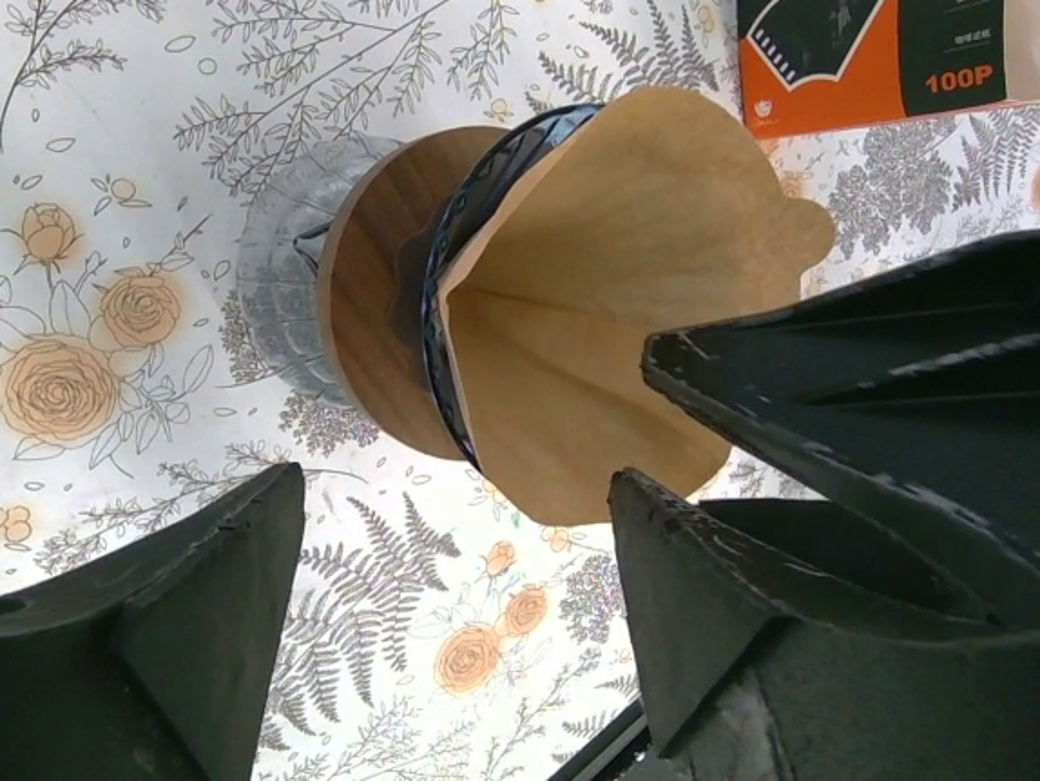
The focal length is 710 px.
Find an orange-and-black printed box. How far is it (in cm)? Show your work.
Pixel: (861, 37)
Opposite edges: (740, 42), (1002, 42)
Span in pixels = 1002 − 740 = 262 px
Real span ≈ 12.6 cm
Distance from the camera = focal length × real span ÷ span in pixels = 710 × 12.6 ÷ 262 = 34.1 cm
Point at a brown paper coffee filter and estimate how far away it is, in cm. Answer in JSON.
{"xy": [660, 227], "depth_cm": 18.3}
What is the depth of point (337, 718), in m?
0.341
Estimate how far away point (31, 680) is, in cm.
5.6
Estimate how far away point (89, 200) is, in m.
0.249
